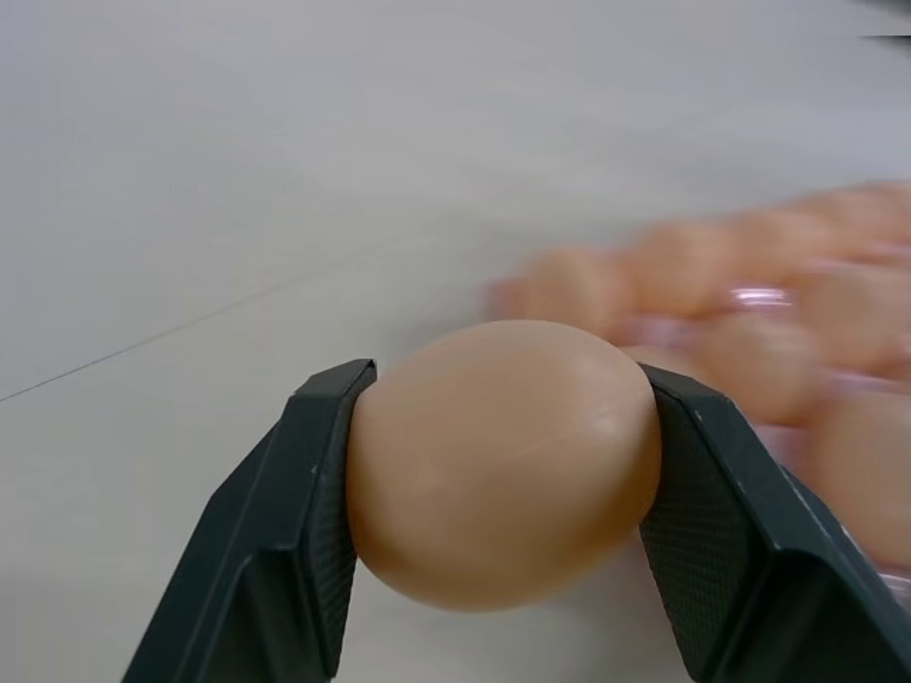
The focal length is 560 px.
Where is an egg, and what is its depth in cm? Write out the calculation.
Pixel: (504, 448)
Opposite edges: (348, 465), (659, 465)
Apparent size = 659 − 348 = 311 px
Real size ≈ 4.4 cm
Depth = focal length × real size / apparent size = 560 × 4.4 / 311 = 7.9 cm
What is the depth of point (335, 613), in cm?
6.9
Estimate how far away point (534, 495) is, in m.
0.072
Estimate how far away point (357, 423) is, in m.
0.080
